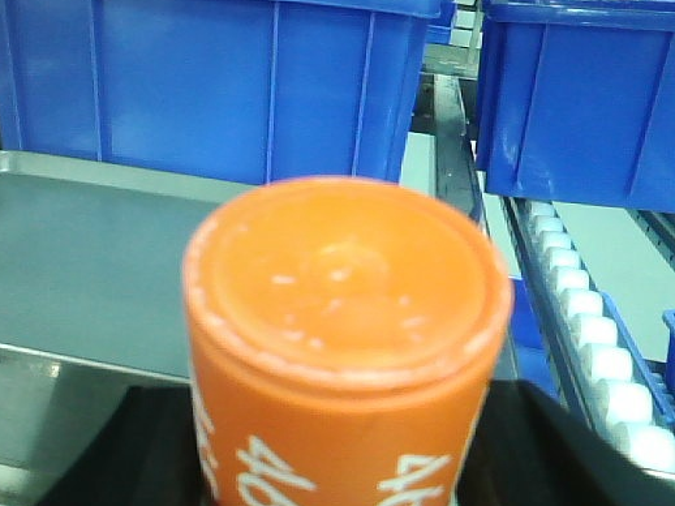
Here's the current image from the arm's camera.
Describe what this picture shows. An orange cylindrical object with pale markings is seen close up, with a grey metal surface, blue bins and a row of white rollers behind it.
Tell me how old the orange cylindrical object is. The photo can't show how old the orange cylindrical object is.
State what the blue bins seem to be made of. The blue bins seem to be made of plastic.
For point (624, 447) and the shallow silver tray near (46, 253), whose distance to the camera is larger? Use a full sentence. Ranking point (624, 447) and the shallow silver tray near (46, 253) by depth, the farther comes out as the shallow silver tray near (46, 253).
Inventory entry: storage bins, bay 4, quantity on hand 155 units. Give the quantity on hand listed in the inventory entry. 155 units
Which sits further from the lens, point (24, 394) or the orange capacitor near (347, 300)? Use a full sentence. Of the pair the orange capacitor near (347, 300) and point (24, 394), the one farther out is point (24, 394).
